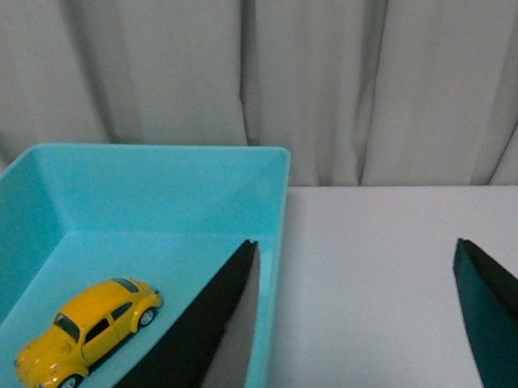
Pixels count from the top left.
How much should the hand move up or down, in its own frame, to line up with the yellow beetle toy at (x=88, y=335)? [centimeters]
Down 20.8 cm.

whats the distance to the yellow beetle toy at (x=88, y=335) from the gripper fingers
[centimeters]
Roughly 29.6 cm.

